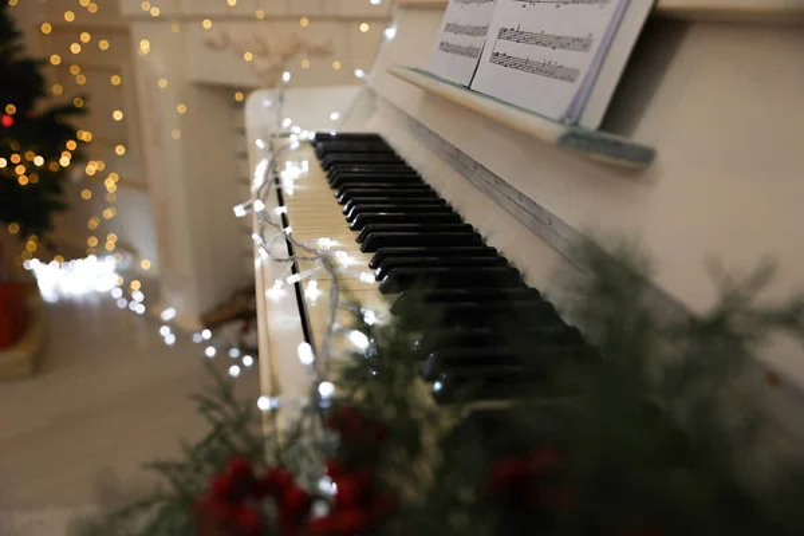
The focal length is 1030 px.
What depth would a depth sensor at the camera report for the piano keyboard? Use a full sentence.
Relative to the camera, the piano keyboard sits at a depth of 4.9 feet.
